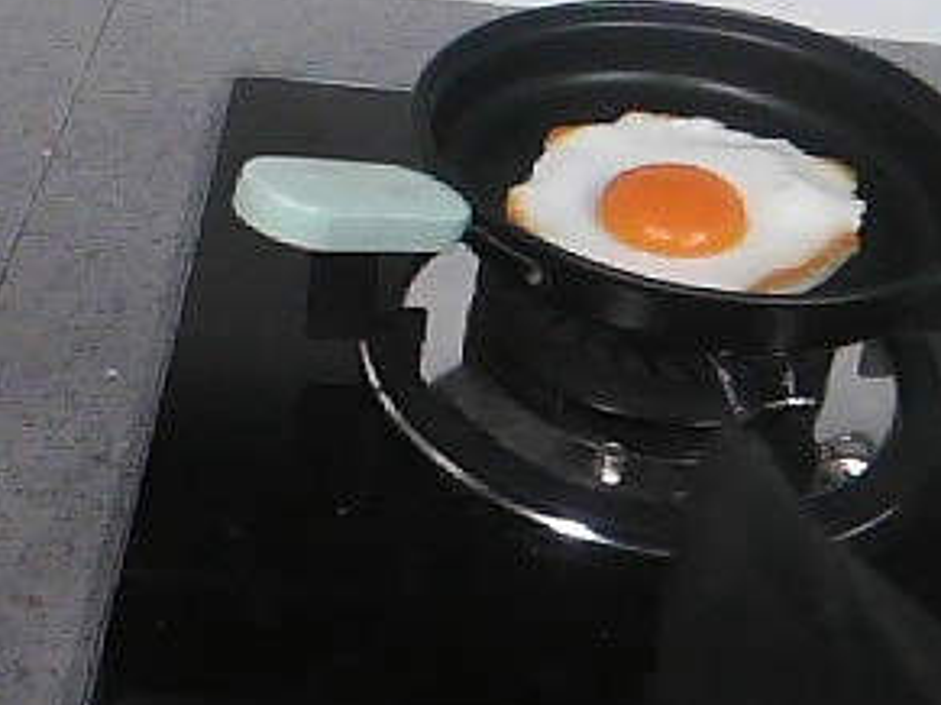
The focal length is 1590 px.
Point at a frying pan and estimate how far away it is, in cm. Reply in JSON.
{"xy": [538, 69], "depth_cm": 50.4}
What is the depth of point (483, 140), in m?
0.477
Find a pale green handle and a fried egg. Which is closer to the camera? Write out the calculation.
Pale green handle: pixel (315, 205), depth ~ 34.9 cm
Fried egg: pixel (674, 198), depth ~ 44.3 cm
Depths: 34.9 < 44.3
Answer: pale green handle
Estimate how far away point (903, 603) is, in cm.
9.8
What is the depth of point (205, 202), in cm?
56.0
